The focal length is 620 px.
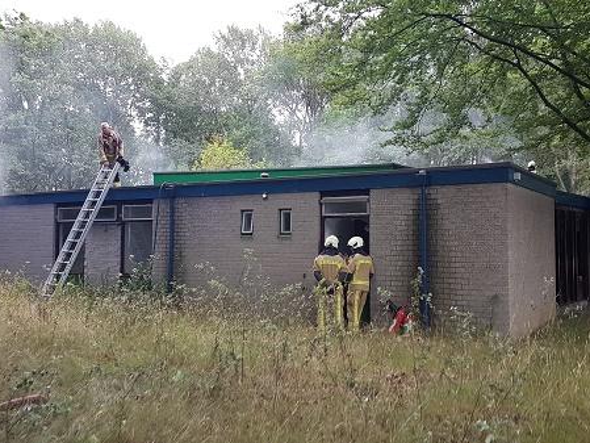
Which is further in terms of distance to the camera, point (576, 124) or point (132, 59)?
point (132, 59)

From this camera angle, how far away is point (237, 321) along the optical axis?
8.51m

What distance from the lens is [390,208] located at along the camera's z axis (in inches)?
385

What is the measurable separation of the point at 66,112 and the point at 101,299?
22165 millimetres

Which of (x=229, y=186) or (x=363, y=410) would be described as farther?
(x=229, y=186)

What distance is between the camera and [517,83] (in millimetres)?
12909

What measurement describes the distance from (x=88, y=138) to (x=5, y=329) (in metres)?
24.0

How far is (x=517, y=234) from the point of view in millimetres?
9140

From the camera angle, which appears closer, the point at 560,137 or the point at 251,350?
the point at 251,350

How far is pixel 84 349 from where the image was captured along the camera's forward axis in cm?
696

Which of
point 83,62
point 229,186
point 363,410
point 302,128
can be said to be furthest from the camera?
point 302,128

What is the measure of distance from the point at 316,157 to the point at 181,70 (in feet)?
31.3

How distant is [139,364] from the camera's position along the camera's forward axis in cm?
626

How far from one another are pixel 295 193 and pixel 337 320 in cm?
294

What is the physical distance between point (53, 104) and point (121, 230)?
18420mm

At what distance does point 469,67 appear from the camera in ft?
38.2

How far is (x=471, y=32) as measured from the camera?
399 inches

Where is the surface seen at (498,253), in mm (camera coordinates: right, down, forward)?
(2943, 456, 8796)

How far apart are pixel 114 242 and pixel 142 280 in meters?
1.48

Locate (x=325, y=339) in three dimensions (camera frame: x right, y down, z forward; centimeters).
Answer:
(31, 121, 630)

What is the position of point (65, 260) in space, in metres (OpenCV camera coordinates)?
(-4.68, 0.80, 12.76)

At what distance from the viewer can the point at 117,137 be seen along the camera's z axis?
13158 mm

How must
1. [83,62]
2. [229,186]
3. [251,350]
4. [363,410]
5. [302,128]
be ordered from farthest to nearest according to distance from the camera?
[302,128] > [83,62] > [229,186] > [251,350] > [363,410]
